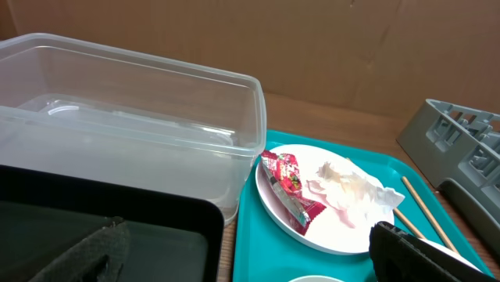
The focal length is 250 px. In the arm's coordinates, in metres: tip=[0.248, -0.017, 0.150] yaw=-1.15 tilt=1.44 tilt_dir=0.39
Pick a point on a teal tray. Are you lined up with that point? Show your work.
Teal tray: at (273, 258)
Spot straight below the gripper: below the picture
Gap right in the picture ≈ 0.063 m
Gap up in the picture ≈ 0.089 m
Picture right, in the arm's axes = (cos(yaw), sin(yaw)) = (cos(-1.15), sin(-1.15)) = (0.408, -0.913)
Picture up, in the arm's axes = (-sin(yaw), cos(yaw)) = (0.913, 0.408)
Move = gap right × picture right + gap up × picture up = 0.063 × (0.408, -0.913) + 0.089 × (0.913, 0.408) = (0.107, -0.021) m
Goal = tip + move = (0.248, -0.017) + (0.107, -0.021) = (0.355, -0.038) m
Length of the move = √(0.107² + (-0.021)²) = 0.109 m
Lined up (within 0.02 m)? 0.109 ≥ 0.02, so no
